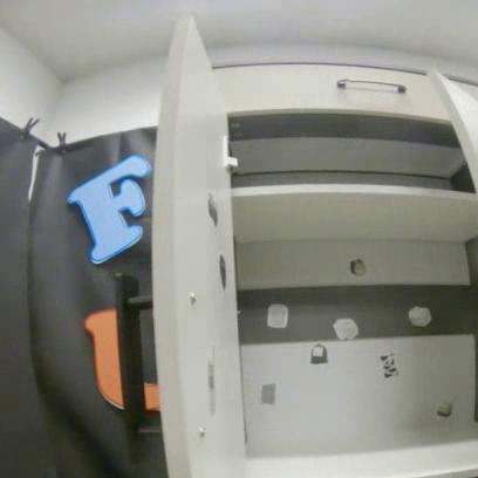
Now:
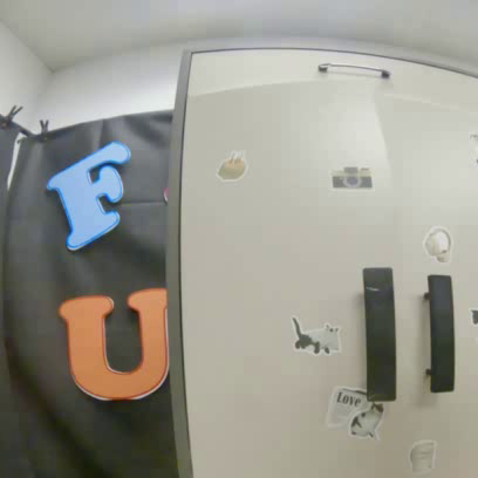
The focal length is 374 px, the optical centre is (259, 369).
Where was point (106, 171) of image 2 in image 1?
[126, 185]
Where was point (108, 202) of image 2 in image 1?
[130, 215]
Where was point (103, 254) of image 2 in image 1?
[127, 268]
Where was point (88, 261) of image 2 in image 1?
[112, 275]
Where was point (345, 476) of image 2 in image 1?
moved
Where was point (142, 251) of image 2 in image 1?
hidden
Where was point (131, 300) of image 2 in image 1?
hidden
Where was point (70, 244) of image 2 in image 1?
[94, 258]
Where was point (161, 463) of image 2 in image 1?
hidden
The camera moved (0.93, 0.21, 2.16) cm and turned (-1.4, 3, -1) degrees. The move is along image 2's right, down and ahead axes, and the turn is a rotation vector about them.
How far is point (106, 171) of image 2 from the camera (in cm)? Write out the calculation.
Match in image 1: (126, 185)
Lens distortion: too large to triangulate
Depth ≈ 83.6 cm
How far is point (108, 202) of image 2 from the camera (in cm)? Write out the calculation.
Match in image 1: (130, 215)
Lens distortion: too large to triangulate
Depth ≈ 85.8 cm
